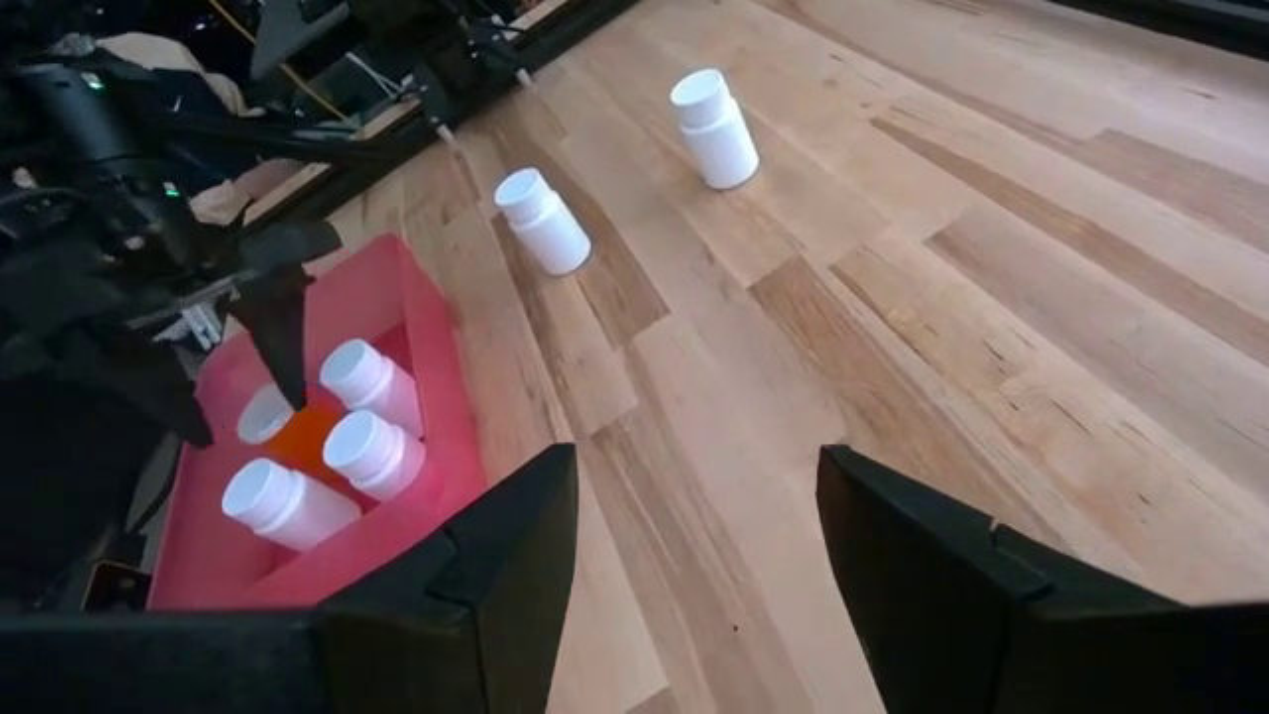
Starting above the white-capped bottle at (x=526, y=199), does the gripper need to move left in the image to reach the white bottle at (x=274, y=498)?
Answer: yes
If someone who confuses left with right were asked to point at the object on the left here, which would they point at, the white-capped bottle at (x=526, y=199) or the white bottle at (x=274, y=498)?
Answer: the white-capped bottle
